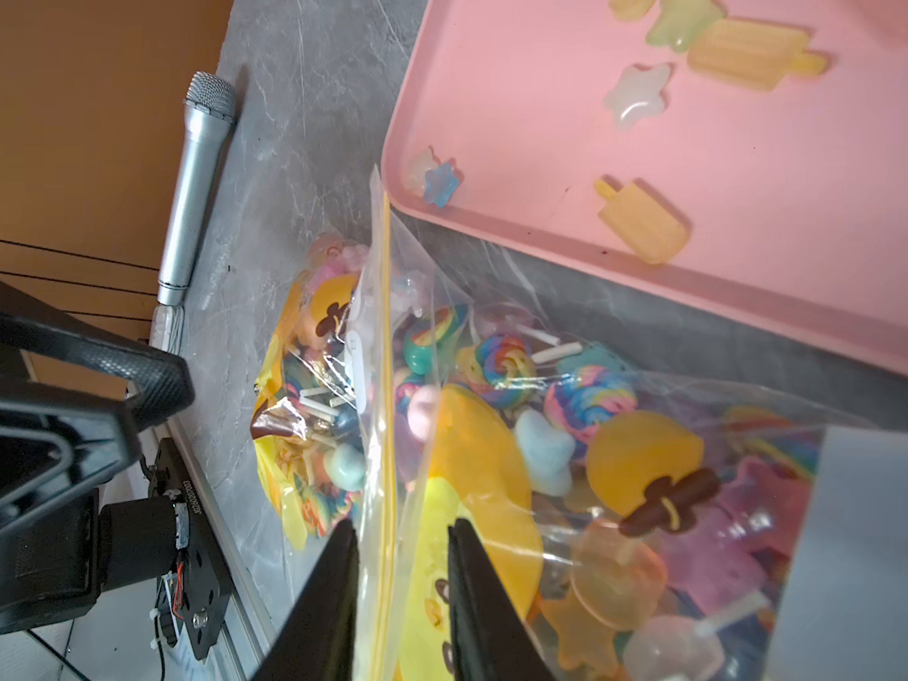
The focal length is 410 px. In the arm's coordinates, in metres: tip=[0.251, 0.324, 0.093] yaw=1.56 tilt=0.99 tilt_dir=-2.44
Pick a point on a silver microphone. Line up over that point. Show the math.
Silver microphone: pixel (209, 104)
Going straight down, the gripper lands at: (500, 512)
Gap right in the picture ≈ -0.311 m
Gap up in the picture ≈ 0.298 m
Picture right, in the arm's axes = (cos(yaw), sin(yaw)) = (cos(1.56), sin(1.56)) = (0.011, 1.000)
Picture up, in the arm's axes = (-sin(yaw), cos(yaw)) = (-1.000, 0.011)
Move = gap right · picture right + gap up · picture up = -0.311 · (0.011, 1.000) + 0.298 · (-1.000, 0.011) = (-0.301, -0.308) m
Goal = tip + move = (0.251, 0.324) + (-0.301, -0.308) = (-0.050, 0.016) m
Distance to move = √((-0.301)² + (-0.308)²) = 0.431 m
Lined up to begin with (within 0.02 m)? 0.431 ≥ 0.02, so no
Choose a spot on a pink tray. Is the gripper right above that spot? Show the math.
Pink tray: pixel (831, 183)
Going straight down, the gripper lands at: (500, 512)
Gap right in the picture ≈ 0.083 m
Gap up in the picture ≈ 0.084 m
Picture right, in the arm's axes = (cos(yaw), sin(yaw)) = (cos(1.56), sin(1.56)) = (0.011, 1.000)
Picture up, in the arm's axes = (-sin(yaw), cos(yaw)) = (-1.000, 0.011)
Move = gap right · picture right + gap up · picture up = 0.083 · (0.011, 1.000) + 0.084 · (-1.000, 0.011) = (-0.083, 0.084) m
Goal = tip + move = (0.251, 0.324) + (-0.083, 0.084) = (0.168, 0.408) m
Distance to move = √((-0.083)² + 0.084²) = 0.118 m
Lined up (within 0.02 m)? 0.118 ≥ 0.02, so no
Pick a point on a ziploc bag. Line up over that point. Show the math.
Ziploc bag: pixel (628, 482)
Going straight down, the gripper lands at: (500, 512)
Gap right in the picture ≈ 0.036 m
Gap up in the picture ≈ 0.011 m
Picture right, in the arm's axes = (cos(yaw), sin(yaw)) = (cos(1.56), sin(1.56)) = (0.011, 1.000)
Picture up, in the arm's axes = (-sin(yaw), cos(yaw)) = (-1.000, 0.011)
Move = gap right · picture right + gap up · picture up = 0.036 · (0.011, 1.000) + 0.011 · (-1.000, 0.011) = (-0.011, 0.036) m
Goal = tip + move = (0.251, 0.324) + (-0.011, 0.036) = (0.240, 0.360) m
Distance to move = √((-0.011)² + 0.036²) = 0.038 m
Lined up to begin with (within 0.02 m)? 0.038 ≥ 0.02, so no
